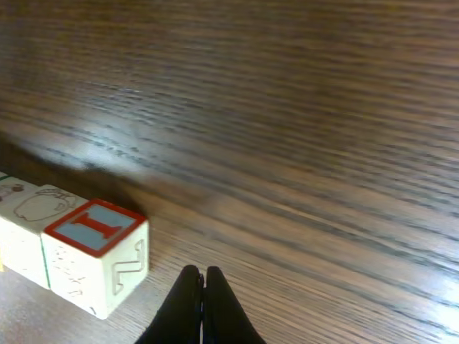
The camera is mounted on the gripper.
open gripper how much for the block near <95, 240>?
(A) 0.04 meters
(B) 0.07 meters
A
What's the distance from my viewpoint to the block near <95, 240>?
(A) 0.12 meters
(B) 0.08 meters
A
